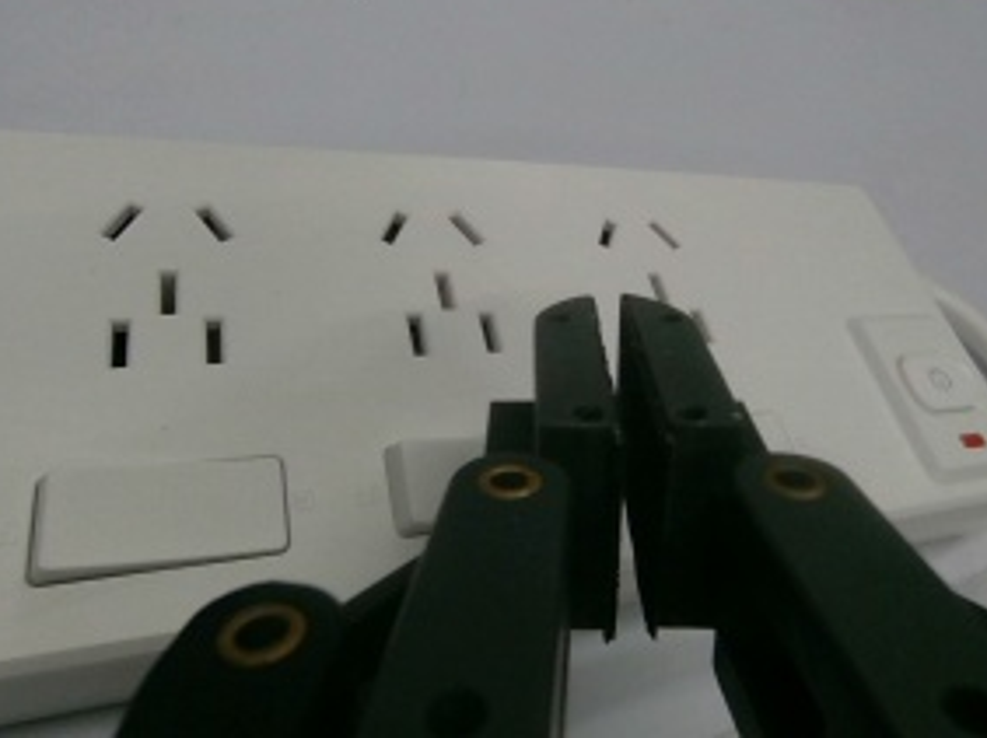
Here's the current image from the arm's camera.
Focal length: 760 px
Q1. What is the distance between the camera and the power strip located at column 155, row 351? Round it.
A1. 11 cm

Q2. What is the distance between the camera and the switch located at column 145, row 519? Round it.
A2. 10 cm

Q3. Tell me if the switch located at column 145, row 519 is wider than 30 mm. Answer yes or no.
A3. No

